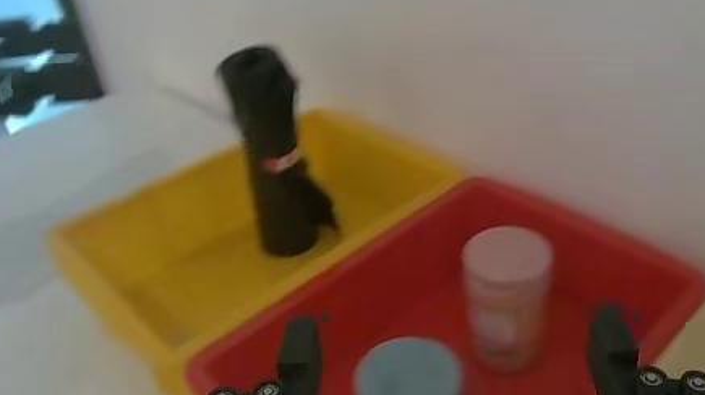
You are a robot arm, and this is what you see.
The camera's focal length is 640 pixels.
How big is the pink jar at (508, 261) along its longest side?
0.089 m.

